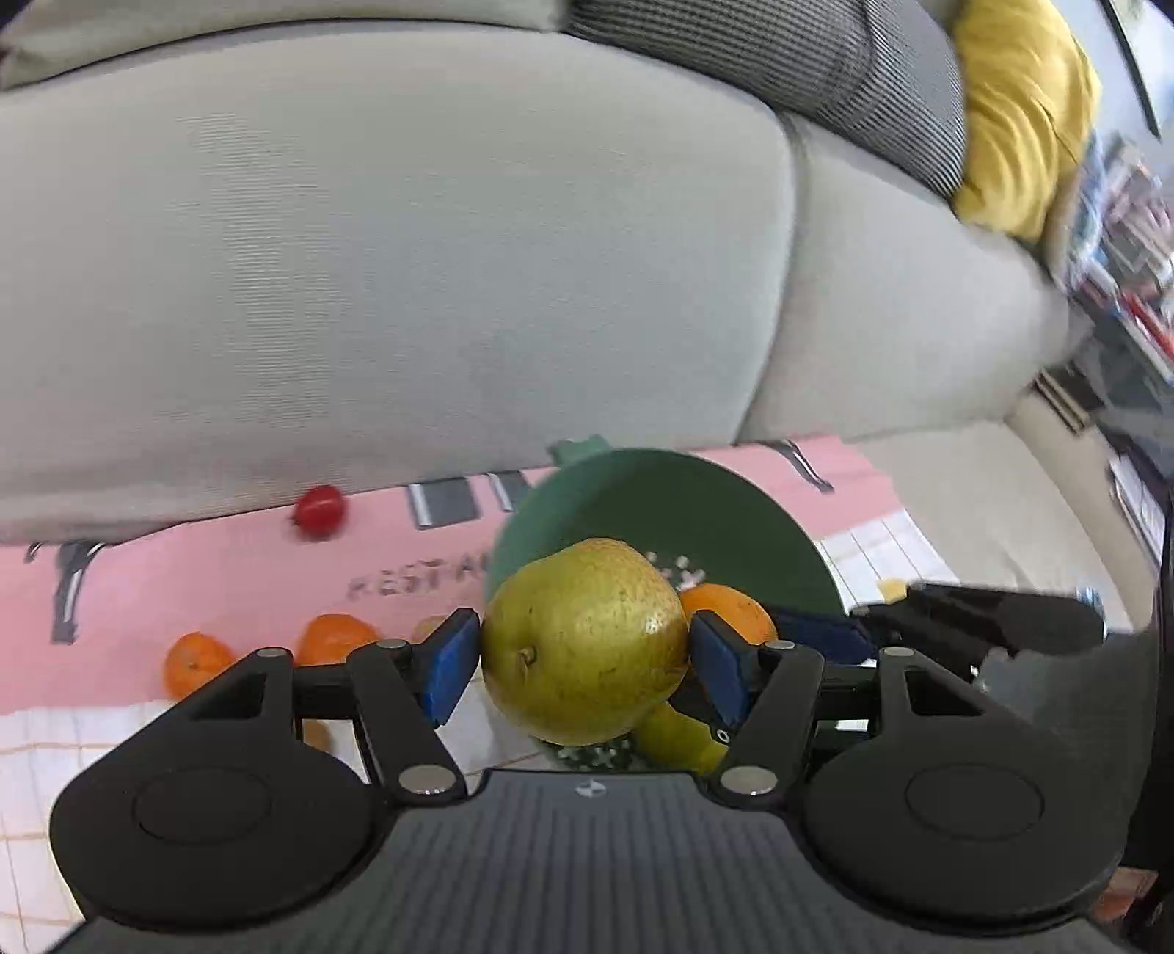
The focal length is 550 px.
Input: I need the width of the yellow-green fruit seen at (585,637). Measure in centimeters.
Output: 5.1 cm
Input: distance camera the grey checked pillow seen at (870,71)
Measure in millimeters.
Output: 301 mm
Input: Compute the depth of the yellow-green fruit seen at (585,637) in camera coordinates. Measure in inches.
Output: 4.6 in
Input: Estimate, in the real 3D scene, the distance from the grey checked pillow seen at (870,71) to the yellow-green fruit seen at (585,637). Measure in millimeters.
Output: 464 mm
